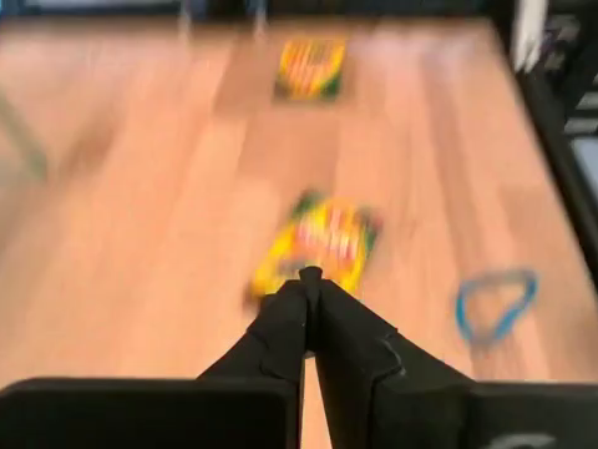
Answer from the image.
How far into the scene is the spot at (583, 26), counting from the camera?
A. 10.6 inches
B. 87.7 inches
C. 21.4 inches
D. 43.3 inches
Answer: C
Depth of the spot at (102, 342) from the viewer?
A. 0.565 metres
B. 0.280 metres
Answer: B
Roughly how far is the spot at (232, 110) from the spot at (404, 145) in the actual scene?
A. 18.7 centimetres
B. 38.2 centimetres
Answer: A
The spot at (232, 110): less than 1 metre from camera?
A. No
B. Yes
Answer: B
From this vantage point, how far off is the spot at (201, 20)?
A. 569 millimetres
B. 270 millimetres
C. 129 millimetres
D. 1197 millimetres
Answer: A
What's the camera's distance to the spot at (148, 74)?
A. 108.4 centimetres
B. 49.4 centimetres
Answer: B
